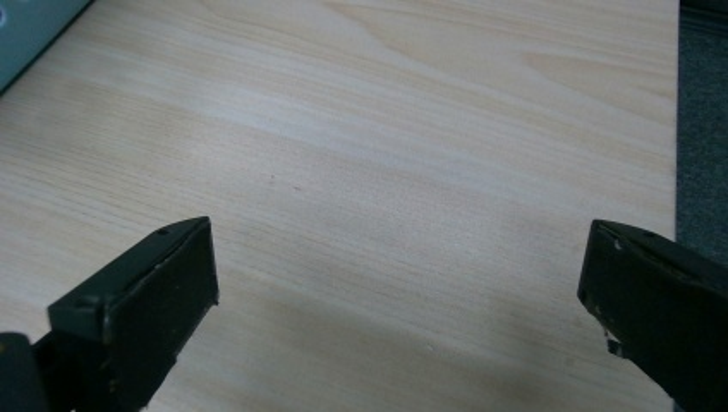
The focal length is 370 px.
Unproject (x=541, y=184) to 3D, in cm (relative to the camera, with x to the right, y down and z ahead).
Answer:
(6.1, -0.7, 12.7)

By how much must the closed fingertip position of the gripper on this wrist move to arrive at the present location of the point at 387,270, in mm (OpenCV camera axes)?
(-1, 14, 5)

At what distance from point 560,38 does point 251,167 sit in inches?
5.27

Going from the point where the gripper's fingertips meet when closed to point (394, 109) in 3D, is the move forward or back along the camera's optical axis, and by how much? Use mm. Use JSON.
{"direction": "forward", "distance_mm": 28}

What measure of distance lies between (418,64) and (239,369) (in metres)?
0.126

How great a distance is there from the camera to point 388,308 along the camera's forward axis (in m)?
0.113

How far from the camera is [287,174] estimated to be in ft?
0.431

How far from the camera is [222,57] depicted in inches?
6.03

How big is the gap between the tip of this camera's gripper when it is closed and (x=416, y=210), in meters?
0.016

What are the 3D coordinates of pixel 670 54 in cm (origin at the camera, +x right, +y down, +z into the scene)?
(12.2, -6.0, 14.7)

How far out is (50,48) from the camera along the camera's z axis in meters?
0.158

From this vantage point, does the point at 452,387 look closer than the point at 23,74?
Yes

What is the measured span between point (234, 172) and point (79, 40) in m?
0.100

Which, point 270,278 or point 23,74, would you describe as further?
point 23,74

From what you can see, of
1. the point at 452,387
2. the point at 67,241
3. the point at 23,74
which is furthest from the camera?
the point at 23,74

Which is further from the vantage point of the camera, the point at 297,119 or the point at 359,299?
the point at 297,119

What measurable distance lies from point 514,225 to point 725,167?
0.988m

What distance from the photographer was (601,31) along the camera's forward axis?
15.3 centimetres

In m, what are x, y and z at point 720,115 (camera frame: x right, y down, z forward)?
(0.798, -0.201, 0.830)

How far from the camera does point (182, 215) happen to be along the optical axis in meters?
0.127

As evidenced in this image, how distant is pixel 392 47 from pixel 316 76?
0.110 ft

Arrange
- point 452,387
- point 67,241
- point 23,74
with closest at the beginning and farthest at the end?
point 452,387, point 67,241, point 23,74

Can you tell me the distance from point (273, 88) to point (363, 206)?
0.202 feet

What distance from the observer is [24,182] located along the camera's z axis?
0.438 ft

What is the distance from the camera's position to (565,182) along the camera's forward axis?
127 millimetres

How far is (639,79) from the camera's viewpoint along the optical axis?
143 mm

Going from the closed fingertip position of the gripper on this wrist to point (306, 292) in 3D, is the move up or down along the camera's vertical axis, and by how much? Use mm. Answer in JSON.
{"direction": "down", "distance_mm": 20}
